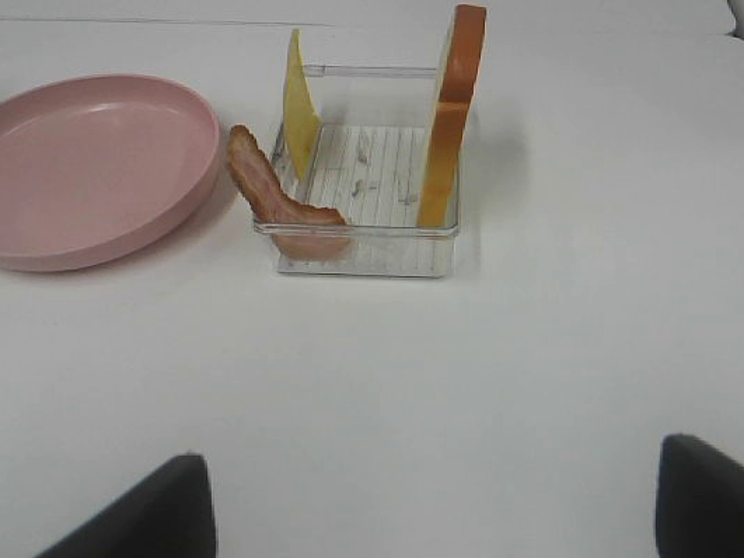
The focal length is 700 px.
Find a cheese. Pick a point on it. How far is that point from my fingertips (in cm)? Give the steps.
Where the fingertips would meet: pixel (426, 493), depth: about 12.0 cm
Cheese: pixel (301, 122), depth: about 53.9 cm
Ahead = object depth - fingertip depth = 53.9 - 12.0 = 41.9 cm
Right of the fingertips: about -9.5 cm
Down from the fingertips: about -17.6 cm
Distance = sqrt(ahead^2 + right^2 + down^2) = sqrt(41.9^2 + (-9.5)^2 + (-17.6)^2) = 46.4 cm
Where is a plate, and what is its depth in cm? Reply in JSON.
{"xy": [95, 164], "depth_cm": 54.4}
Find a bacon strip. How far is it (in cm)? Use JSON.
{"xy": [251, 171], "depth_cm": 43.5}
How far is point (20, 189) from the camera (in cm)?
52.5
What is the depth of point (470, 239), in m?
0.501
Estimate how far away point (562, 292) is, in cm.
46.7
